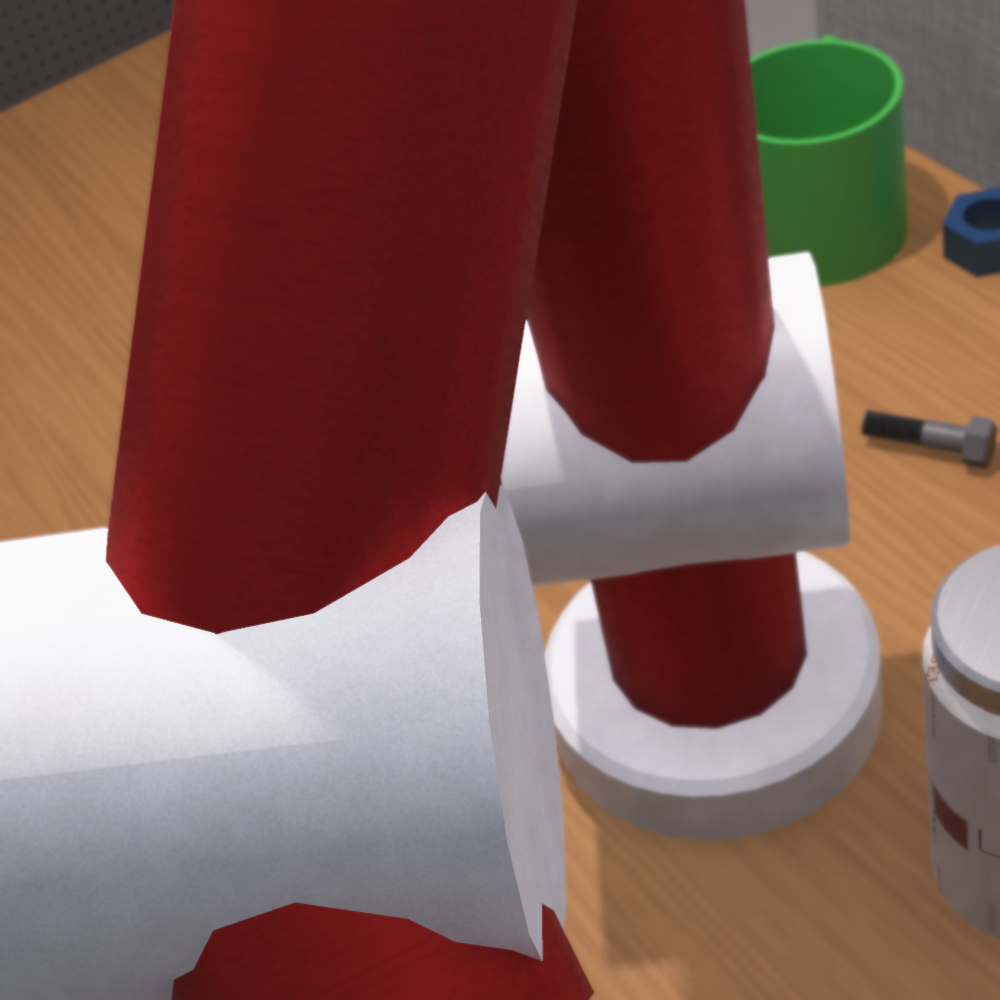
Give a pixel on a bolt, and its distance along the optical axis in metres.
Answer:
(936, 435), 0.774 metres

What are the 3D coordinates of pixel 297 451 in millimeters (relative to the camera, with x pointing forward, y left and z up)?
(320, 35, 8)

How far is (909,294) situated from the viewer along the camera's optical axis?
0.861m

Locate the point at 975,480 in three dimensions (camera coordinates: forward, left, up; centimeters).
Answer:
(77.0, -19.8, 0.8)

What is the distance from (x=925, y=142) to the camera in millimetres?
1467

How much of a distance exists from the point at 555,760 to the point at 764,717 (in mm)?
276

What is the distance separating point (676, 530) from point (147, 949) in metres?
0.280

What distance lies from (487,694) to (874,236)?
598mm

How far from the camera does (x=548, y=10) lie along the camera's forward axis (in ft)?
1.069

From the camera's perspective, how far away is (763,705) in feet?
2.164

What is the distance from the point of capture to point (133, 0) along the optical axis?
3.761 ft

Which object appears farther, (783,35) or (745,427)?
(783,35)

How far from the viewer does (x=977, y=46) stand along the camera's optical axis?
4.430 ft

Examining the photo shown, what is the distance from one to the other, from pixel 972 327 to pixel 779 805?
11.20 inches

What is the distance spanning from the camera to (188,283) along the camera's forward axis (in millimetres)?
323

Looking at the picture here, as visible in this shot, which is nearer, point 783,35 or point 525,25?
point 525,25

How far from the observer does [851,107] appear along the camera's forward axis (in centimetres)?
89.2

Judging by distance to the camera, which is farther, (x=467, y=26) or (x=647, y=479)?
(x=647, y=479)
